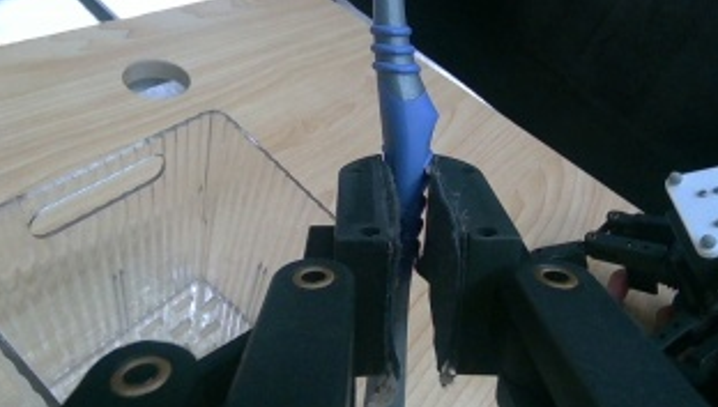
- camera depth of point (668, 254): 11.9 in
- point (668, 254) to point (81, 309) dist: 12.6 in
- point (284, 120) camera depth: 15.6 in
- point (81, 309) depth value: 8.4 in
- point (686, 288) camera distance: 11.2 in
- depth reading for point (673, 251): 11.8 in
- nearest to cam (point (569, 371)|point (470, 256)): point (569, 371)
